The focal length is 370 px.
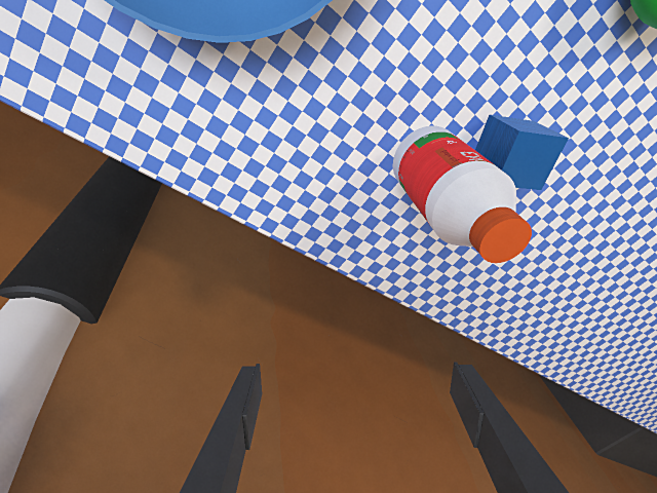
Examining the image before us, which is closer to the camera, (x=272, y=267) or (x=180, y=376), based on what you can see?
(x=180, y=376)

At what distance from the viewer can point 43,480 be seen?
0.23 meters

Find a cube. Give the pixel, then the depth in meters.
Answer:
[520,149], 0.267 meters

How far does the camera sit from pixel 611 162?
0.34 meters

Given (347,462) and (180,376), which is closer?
(180,376)

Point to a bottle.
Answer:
[461,194]

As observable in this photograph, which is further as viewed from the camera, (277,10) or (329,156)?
(329,156)

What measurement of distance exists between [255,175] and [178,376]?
19.5 centimetres

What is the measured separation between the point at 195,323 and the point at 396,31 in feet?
1.07

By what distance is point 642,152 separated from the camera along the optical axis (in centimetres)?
33.6

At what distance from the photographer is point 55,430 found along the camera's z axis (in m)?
0.25

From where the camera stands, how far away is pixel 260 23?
0.650 ft

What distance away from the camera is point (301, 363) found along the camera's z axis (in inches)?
17.80

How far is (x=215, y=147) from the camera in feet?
0.89

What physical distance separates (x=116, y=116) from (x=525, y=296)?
42.8 centimetres

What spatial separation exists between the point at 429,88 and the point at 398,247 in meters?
0.14

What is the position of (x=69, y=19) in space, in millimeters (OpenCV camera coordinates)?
(-151, -132, 217)

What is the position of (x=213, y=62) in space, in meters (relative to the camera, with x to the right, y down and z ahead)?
(-0.075, -0.119, 0.241)

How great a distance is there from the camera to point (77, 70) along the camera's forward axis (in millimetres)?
232
